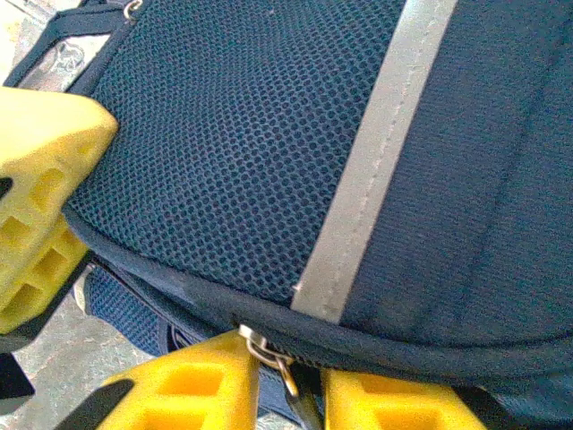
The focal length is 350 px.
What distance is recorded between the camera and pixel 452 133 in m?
0.073

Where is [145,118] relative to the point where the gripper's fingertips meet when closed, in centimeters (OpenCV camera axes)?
(-4.3, -6.2, 0.8)

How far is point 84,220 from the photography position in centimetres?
9.2

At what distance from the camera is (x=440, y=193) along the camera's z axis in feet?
0.228

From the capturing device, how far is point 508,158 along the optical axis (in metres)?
0.071

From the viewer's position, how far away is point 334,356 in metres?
0.063

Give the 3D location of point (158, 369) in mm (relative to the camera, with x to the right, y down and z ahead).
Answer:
(-26, 31, 68)

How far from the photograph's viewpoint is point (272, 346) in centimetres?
6.9

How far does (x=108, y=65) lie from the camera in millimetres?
112

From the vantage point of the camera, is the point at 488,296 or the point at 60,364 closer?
the point at 488,296

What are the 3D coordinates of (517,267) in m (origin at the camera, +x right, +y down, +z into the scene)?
(0.042, 0.010, 0.065)

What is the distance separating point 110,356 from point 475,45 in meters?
0.328

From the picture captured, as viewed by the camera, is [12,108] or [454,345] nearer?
[454,345]

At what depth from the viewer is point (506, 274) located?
6.4cm

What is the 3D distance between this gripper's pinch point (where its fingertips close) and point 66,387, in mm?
317

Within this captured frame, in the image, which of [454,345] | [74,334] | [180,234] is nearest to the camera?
[454,345]

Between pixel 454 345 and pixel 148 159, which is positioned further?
pixel 148 159

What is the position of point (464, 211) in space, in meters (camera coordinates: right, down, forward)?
(0.034, 0.000, 0.068)

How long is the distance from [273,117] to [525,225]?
0.193 ft

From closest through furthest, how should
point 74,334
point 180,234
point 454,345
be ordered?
point 454,345, point 180,234, point 74,334

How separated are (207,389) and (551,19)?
10.9 centimetres

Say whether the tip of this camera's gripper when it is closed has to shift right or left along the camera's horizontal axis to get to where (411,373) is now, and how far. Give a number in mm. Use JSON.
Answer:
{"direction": "right", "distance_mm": 21}

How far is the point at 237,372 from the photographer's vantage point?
0.222 ft

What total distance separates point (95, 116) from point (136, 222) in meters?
0.038

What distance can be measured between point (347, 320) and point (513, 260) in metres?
0.033

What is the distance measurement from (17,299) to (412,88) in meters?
0.118

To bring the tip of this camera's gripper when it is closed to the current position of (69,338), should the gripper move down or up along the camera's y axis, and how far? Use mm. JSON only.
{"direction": "down", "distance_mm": 82}
